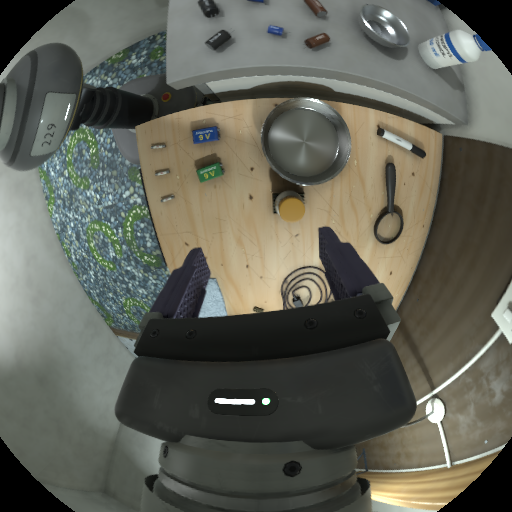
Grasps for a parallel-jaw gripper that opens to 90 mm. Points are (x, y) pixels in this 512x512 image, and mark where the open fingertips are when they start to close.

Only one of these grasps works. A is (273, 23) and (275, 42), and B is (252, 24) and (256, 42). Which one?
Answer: A

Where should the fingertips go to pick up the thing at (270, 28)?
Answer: [[272, 40], [278, 25]]

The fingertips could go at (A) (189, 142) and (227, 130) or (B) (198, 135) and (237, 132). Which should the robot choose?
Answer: A

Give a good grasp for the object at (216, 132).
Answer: [[206, 123], [209, 147]]

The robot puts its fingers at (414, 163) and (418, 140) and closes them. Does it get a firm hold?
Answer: No

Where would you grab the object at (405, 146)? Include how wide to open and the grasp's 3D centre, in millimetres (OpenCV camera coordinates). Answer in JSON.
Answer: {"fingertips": [[400, 151], [403, 135]], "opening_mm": 38, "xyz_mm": [300, -231, 256]}

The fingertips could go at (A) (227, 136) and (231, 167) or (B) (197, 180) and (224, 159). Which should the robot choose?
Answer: B

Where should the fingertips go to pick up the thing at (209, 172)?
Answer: [[207, 159], [215, 183]]

